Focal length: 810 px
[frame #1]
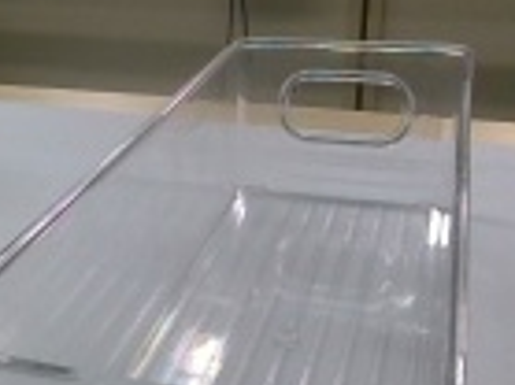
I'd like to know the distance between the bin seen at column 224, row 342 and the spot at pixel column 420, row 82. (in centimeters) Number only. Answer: 14.6
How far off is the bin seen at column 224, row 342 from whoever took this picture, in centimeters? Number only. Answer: 27.9
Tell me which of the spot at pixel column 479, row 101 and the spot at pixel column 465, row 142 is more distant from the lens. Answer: spot at pixel column 479, row 101
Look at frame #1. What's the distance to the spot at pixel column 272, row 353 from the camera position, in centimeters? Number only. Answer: 27.4
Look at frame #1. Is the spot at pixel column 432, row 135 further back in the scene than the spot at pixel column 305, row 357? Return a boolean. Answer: True
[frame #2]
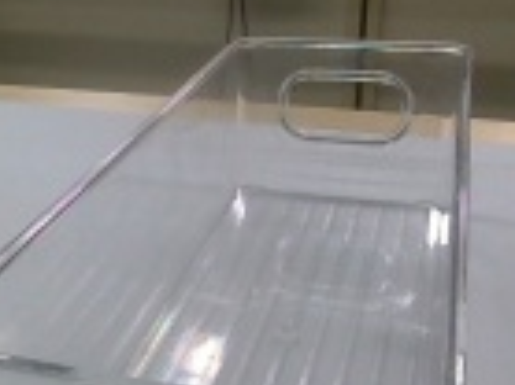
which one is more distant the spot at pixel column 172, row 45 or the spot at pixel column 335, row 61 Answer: spot at pixel column 172, row 45
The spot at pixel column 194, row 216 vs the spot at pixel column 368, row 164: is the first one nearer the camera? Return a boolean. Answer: True
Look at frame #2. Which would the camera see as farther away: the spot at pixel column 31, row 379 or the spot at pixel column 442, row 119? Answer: spot at pixel column 442, row 119
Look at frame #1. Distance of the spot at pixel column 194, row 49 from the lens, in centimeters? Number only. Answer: 163.9
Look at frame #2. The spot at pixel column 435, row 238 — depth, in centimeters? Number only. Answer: 34.7
